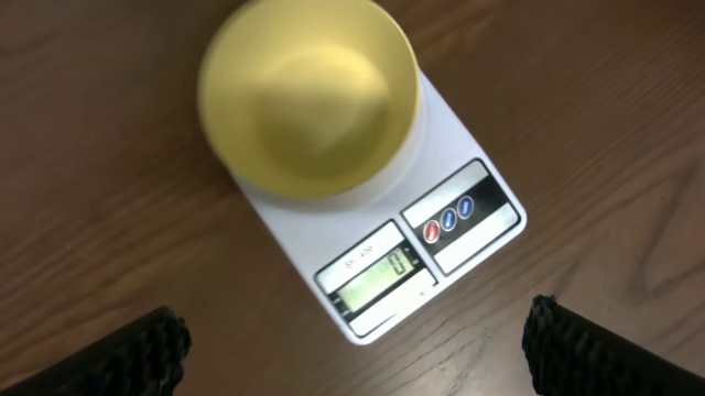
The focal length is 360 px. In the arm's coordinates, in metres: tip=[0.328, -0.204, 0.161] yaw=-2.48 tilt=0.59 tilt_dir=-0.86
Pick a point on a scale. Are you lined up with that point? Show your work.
Scale: at (446, 143)
Going straight down, the gripper lands at: (360, 276)
Error right in the picture ≈ 0.059 m
Error up in the picture ≈ 0.092 m
Picture right, in the arm's axes = (cos(yaw), sin(yaw)) = (cos(-2.48), sin(-2.48)) = (-0.789, -0.614)
Picture up, in the arm's axes = (-sin(yaw), cos(yaw)) = (0.614, -0.789)
Move = error right * picture right + error up * picture up = 0.059 * (-0.789, -0.614) + 0.092 * (0.614, -0.789) = (0.010, -0.109) m
New position = tip + move = (0.328, -0.204) + (0.010, -0.109) = (0.338, -0.313) m
Distance to move = sqrt(0.010^2 + (-0.109)^2) = 0.109 m
Lined up (within 0.02 m)? 0.109 >= 0.02, so no
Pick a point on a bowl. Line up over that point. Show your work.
Bowl: at (308, 94)
Going straight down, the gripper lands at: (360, 276)
Error right in the picture ≈ -0.035 m
Error up in the picture ≈ 0.118 m
Picture right, in the arm's axes = (cos(yaw), sin(yaw)) = (cos(-2.48), sin(-2.48)) = (-0.789, -0.614)
Picture up, in the arm's axes = (-sin(yaw), cos(yaw)) = (0.614, -0.789)
Move = error right * picture right + error up * picture up = -0.035 * (-0.789, -0.614) + 0.118 * (0.614, -0.789) = (0.100, -0.072) m
New position = tip + move = (0.328, -0.204) + (0.100, -0.072) = (0.428, -0.276) m
Distance to move = sqrt(0.100^2 + (-0.072)^2) = 0.123 m
Lined up to begin with (within 0.02 m)? 0.123 >= 0.02, so no
